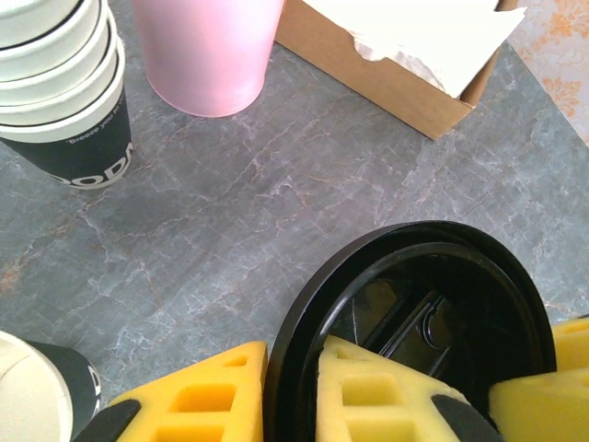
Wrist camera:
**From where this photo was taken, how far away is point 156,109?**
It's roughly 30.4 centimetres from the lens.

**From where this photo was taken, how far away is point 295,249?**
It's roughly 29.8 centimetres from the lens.

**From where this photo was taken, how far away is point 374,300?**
It's roughly 11.0 centimetres from the lens.

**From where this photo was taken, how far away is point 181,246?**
It's roughly 27.7 centimetres from the lens.

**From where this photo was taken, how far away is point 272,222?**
It's roughly 30.0 centimetres from the lens.

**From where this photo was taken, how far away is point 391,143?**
It's roughly 35.1 centimetres from the lens.

